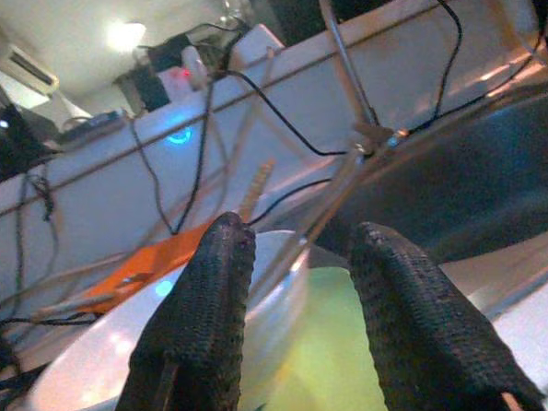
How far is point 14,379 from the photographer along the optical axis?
14.95 inches

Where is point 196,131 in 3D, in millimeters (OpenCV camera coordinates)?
(-121, -115, 574)

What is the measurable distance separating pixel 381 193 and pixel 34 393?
48.8 centimetres

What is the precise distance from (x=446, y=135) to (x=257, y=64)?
0.32 meters

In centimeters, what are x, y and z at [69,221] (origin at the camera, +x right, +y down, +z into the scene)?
(-30.9, 2.4, 54.8)

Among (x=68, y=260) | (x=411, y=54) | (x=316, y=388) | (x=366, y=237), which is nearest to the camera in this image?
(x=366, y=237)

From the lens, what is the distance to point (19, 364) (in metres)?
0.44

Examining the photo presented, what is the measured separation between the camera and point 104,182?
0.55 meters

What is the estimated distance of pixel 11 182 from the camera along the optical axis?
0.51m

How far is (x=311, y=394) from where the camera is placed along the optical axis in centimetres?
17.3

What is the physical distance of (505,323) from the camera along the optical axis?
0.554 ft

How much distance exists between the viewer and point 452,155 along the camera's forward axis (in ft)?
1.91

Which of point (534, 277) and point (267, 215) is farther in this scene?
point (267, 215)

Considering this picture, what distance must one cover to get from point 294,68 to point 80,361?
518mm

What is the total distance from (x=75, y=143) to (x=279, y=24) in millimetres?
427

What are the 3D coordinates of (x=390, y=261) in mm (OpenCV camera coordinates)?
(24, 12, 77)

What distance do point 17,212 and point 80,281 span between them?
0.13 metres

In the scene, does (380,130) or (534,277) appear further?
(380,130)

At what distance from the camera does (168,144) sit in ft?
1.85

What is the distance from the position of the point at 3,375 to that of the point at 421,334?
0.54 meters

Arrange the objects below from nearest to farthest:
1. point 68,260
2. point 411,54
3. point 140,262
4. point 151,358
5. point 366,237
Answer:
point 151,358 → point 366,237 → point 140,262 → point 68,260 → point 411,54

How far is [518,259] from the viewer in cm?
20.6

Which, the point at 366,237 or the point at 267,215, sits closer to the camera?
the point at 366,237
